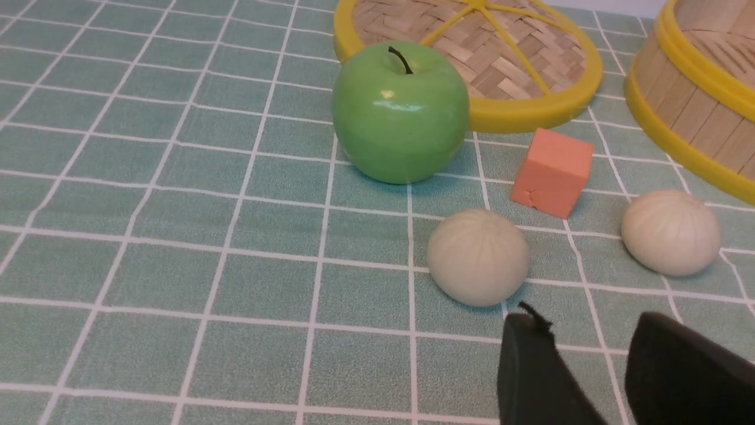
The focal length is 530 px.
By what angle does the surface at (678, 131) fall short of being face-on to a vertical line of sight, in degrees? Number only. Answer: 88
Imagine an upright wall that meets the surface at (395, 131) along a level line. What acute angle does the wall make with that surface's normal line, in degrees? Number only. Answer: 69
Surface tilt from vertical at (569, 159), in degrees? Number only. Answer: 89
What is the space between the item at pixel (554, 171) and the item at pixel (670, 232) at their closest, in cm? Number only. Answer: 2.7
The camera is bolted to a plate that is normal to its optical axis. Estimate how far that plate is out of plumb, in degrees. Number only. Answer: 45
